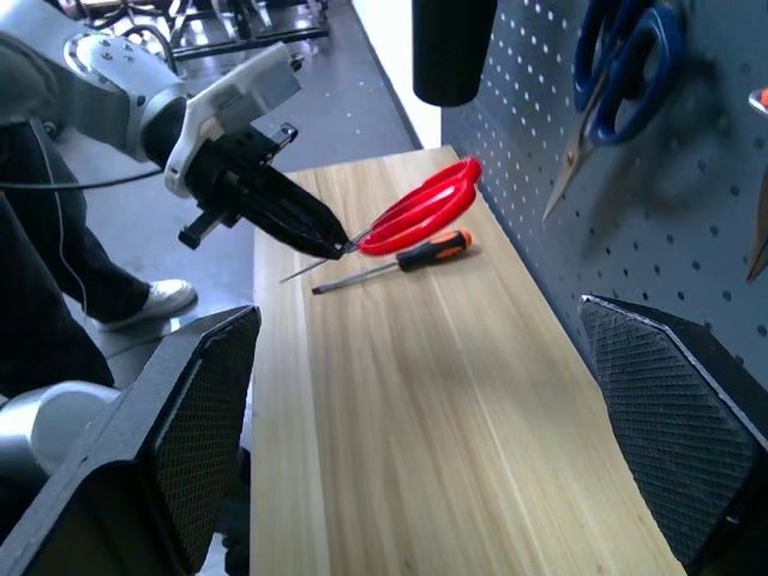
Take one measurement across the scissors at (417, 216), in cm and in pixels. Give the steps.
Real span: about 8.7 cm
Endpoints: (368, 254), (481, 169)
Apparent span = sqrt((481 - 368)^2 + (254 - 169)^2) = 141 px
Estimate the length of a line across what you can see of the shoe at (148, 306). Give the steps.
Real span: about 25.7 cm
Endpoints: (110, 330), (188, 282)
Apparent span = sqrt((188 - 110)^2 + (330 - 282)^2) = 92 px
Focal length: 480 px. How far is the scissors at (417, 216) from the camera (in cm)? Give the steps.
Distance from the camera = focal length * real span / apparent span = 480 * 8.7 / 141 = 29.6 cm
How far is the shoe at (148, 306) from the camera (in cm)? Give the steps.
Distance from the camera = focal length * real span / apparent span = 480 * 25.7 / 92 = 134.1 cm
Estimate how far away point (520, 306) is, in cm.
45.7
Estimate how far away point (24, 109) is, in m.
0.303
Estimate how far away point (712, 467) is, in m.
0.064
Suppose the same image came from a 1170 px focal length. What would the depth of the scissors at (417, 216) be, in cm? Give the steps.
Distance from the camera = focal length * real span / apparent span = 1170 * 8.7 / 141 = 72.2 cm
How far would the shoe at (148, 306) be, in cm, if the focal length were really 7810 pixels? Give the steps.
Distance from the camera = focal length * real span / apparent span = 7810 * 25.7 / 92 = 2181.7 cm
